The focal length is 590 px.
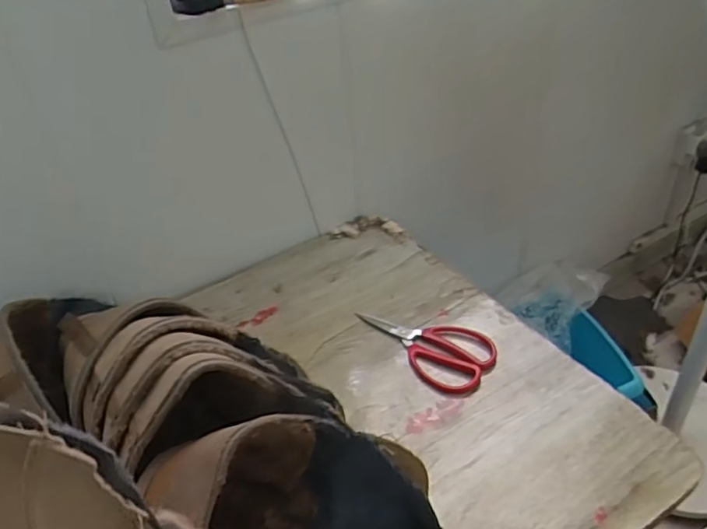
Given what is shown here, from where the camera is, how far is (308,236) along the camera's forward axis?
95.2cm

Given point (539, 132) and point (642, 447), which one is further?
point (539, 132)

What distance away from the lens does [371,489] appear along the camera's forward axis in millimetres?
503

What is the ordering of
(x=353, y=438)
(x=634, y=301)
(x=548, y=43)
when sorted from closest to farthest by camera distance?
(x=353, y=438), (x=548, y=43), (x=634, y=301)

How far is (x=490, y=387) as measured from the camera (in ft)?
2.250

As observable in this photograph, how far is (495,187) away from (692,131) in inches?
22.08

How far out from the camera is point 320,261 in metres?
0.906

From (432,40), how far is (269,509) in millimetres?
781

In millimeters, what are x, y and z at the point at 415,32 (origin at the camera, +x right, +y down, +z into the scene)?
(96, -361, 908)

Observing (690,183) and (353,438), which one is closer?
(353,438)

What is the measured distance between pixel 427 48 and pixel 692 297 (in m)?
0.987

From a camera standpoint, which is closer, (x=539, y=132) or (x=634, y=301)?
(x=539, y=132)

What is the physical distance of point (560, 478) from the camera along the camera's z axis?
0.584m

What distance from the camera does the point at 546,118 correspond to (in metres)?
1.215

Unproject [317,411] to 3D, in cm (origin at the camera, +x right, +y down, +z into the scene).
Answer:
(-3.3, 13.5, 53.6)

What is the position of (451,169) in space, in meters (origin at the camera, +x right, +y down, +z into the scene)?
(0.202, -0.197, 1.211)

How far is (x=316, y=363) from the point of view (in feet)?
2.434

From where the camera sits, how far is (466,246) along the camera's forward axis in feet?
4.159

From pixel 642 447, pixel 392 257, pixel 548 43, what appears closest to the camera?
pixel 642 447

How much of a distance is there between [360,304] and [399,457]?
332 millimetres

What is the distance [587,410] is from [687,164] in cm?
113.8

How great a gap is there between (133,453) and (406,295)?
1.424 feet

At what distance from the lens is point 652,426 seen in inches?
24.33
